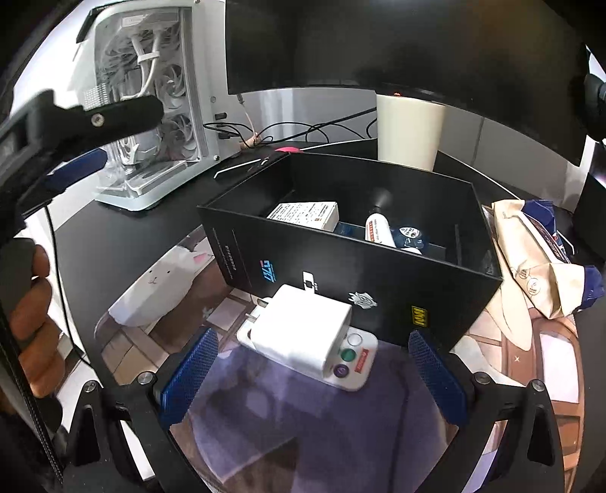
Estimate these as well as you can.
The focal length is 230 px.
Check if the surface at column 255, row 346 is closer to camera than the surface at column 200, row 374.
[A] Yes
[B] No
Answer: B
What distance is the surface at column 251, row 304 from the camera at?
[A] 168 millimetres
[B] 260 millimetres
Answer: A
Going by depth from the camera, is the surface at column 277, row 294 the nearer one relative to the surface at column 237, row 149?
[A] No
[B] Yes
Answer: B
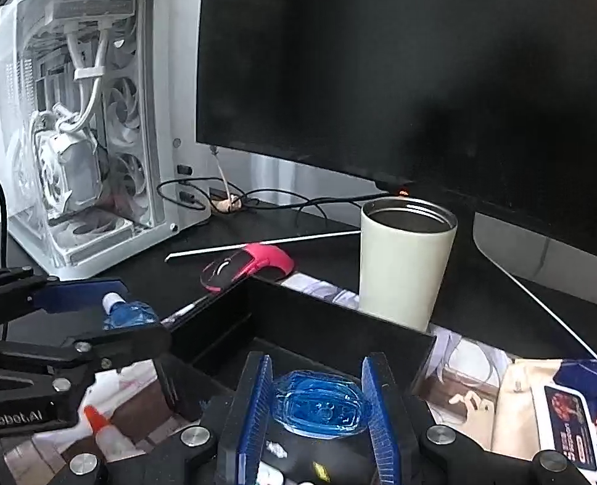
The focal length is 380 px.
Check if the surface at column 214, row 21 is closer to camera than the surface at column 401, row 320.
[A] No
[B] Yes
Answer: A
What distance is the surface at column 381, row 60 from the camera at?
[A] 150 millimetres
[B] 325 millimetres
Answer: B
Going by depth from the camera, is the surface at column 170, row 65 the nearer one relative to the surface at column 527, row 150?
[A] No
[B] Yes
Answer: A
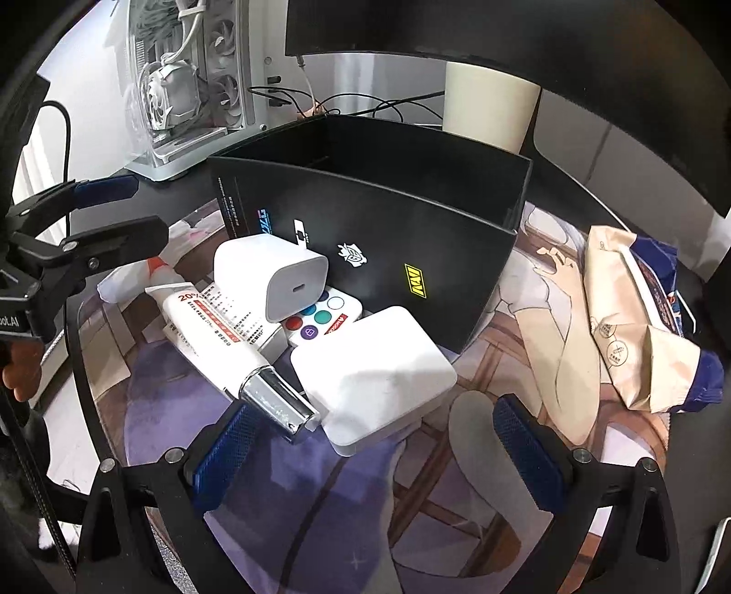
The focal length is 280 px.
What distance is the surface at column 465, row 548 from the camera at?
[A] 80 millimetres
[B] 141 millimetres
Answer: A
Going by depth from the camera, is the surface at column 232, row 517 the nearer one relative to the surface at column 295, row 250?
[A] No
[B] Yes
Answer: B
